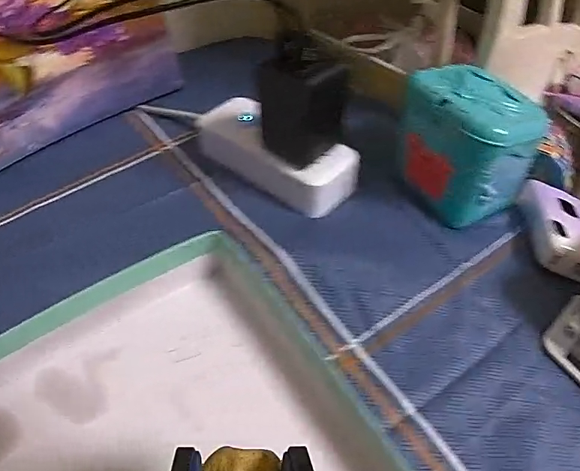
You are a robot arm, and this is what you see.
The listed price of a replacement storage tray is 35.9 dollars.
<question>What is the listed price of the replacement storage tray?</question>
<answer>The listed price of the replacement storage tray is 35.9 dollars.</answer>
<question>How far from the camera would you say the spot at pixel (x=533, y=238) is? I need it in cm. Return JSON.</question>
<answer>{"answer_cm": 28.8}</answer>
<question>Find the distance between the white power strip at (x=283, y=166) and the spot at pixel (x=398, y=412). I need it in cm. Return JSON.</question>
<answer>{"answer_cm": 16.7}</answer>
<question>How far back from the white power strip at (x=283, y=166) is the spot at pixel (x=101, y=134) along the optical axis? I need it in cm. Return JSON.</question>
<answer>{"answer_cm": 8.0}</answer>
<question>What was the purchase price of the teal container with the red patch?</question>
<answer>The photo does not show what the container cost, so its price cannot be determined.</answer>
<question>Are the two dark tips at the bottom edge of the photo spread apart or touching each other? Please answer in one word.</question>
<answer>Apart</answer>
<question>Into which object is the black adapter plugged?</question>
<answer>The white power strip</answer>
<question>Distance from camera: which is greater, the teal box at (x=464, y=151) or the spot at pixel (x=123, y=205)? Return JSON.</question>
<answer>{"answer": "spot at pixel (x=123, y=205)"}</answer>
